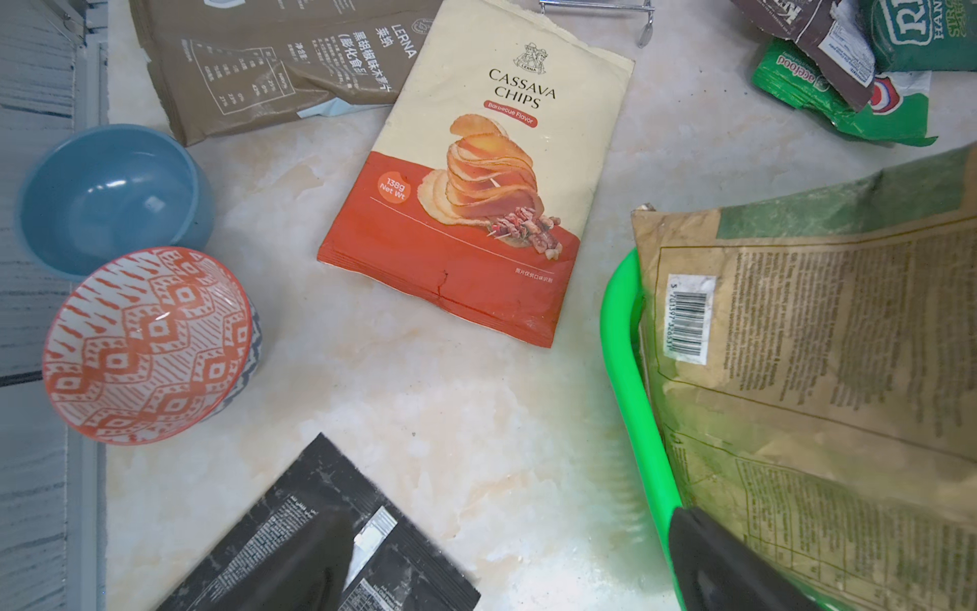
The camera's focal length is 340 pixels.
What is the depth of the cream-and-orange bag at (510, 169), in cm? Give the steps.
Actual size ≈ 18.7 cm
Edge pixels: (387, 120), (591, 202)
Apparent size = √((591 − 387)² + (202 − 120)²) = 220 px
Distance from the camera = focal length × actual size ÷ apparent size = 340 × 18.7 ÷ 220 = 28.9 cm
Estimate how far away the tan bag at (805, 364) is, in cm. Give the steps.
Actual size ≈ 17.1 cm
Edge pixels: (805, 193), (805, 582)
Apparent size = 582 − 193 = 389 px
Distance from the camera = focal length × actual size ÷ apparent size = 340 × 17.1 ÷ 389 = 14.9 cm
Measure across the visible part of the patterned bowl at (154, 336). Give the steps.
Actual size ≈ 11.0 cm
Edge pixels: (103, 265), (191, 425)
Apparent size = √((191 − 103)² + (425 − 265)²) = 183 px
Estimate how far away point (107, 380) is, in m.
0.216
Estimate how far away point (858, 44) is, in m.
0.336
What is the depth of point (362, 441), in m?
0.252
